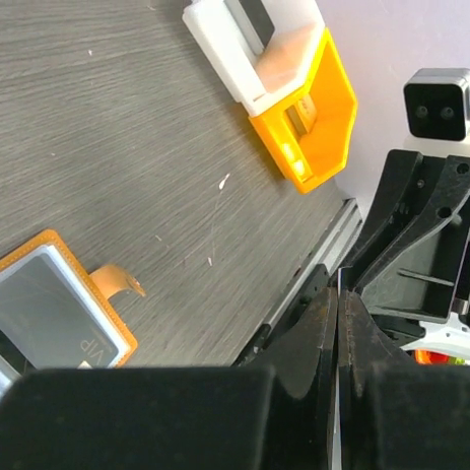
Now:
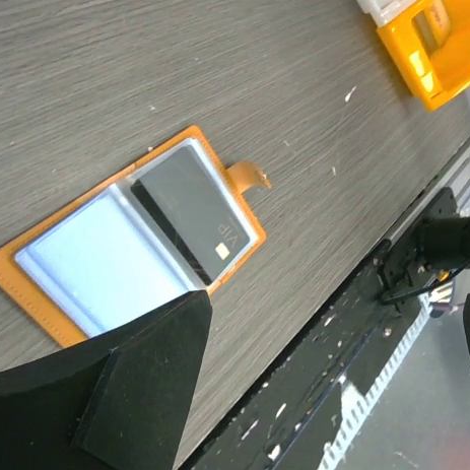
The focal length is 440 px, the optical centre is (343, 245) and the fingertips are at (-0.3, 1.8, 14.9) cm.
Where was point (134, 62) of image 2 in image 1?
out of view
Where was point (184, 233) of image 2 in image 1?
[36, 359]
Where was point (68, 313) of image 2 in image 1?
out of view
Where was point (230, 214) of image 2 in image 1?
[95, 326]
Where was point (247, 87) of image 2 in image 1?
[113, 182]
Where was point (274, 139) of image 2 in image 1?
[145, 235]
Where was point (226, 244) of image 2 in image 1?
[90, 361]
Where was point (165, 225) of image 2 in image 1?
[10, 353]
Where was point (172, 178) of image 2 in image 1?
[20, 294]
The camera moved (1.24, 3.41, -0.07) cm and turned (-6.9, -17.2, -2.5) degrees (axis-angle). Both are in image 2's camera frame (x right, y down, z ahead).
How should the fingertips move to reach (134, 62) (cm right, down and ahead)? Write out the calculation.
Same point in image 1: out of view, so can't triangulate
Depth ≈ 28.8 cm
Right of the camera ≈ -13.8 cm
Down from the camera ≈ -12.1 cm
From the fingertips = (right, down, depth) − fingertips = (-13.8, -12.1, 28.8) − (-0.3, 1.8, 14.9) = (-13.5, -13.9, 13.9) cm
Between the fingers? no
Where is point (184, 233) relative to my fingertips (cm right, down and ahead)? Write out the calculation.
Same point in image 1: (36, 359)
Lens distortion: small
Corrected for the turn = (36, 359) rotated by (6.9, 17.2, 2.5) degrees = (204, 283)
Parallax in y = 283 − 233 = 50 px
Pixels from centre = 283 − 245 = 38 px
Depth = (focal length × move down − pixels from centre × move ahead) ÷ parallax = (440 × 3.41 − 38 × (-0.07)) ÷ 50 = (1500.4 − (-2.66)) ÷ 50 = 1503.06 ÷ 50 = 30.1 cm
Right of the camera = (x − centre x) × depth ÷ focal length = (184 − 343) × 30.1 ÷ 440 = -10.9 cm
Down from the camera = (y − centre y) × depth ÷ focal length = (233 − 245) × 30.1 ÷ 440 = -0.8 cm
From the fingertips = (right, down, depth) − fingertips = (-10.9, -0.8, 30.1) − (-0.3, 1.8, 14.9) = (-10.6, -2.6, 15.2) cm
Between the fingers? no
